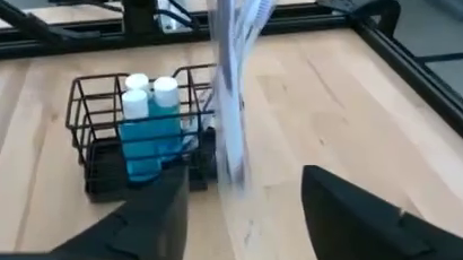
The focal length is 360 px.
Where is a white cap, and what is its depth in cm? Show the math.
Location: (166, 83)
Endpoints: (166, 77), (166, 106)
Apparent size = 106 − 77 = 29 px
Physical size ≈ 2.8 cm
Distance from the camera = focal length × physical size ÷ apparent size = 360 × 2.8 ÷ 29 = 34.8 cm
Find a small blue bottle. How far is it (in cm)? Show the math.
Location: (136, 130)
Endpoints: (122, 140), (155, 133)
Apparent size = √((155 − 122)² + (140 − 133)²) = 34 px
Physical size ≈ 3.0 cm
Distance from the camera = focal length × physical size ÷ apparent size = 360 × 3.0 ÷ 34 = 31.8 cm
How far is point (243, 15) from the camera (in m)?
0.31
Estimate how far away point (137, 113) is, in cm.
32.5
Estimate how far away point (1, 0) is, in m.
0.51
